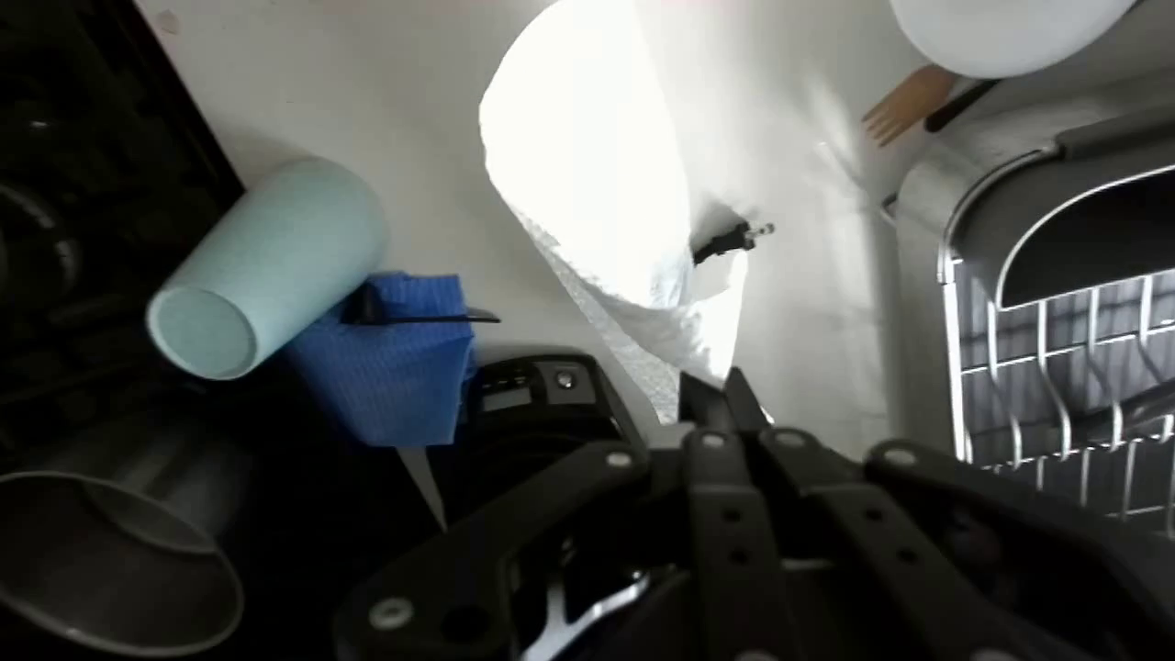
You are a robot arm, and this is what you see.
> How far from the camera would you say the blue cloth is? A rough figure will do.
The blue cloth sits 530 mm from the camera.
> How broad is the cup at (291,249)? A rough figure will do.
In reality, the cup at (291,249) is 77 mm wide.
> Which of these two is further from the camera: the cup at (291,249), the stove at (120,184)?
For the cup at (291,249) versus the stove at (120,184), the deeper object is the stove.
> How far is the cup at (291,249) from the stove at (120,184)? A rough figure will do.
Measured in 3D, the distance from the cup at (291,249) to the stove at (120,184) is 175 mm.
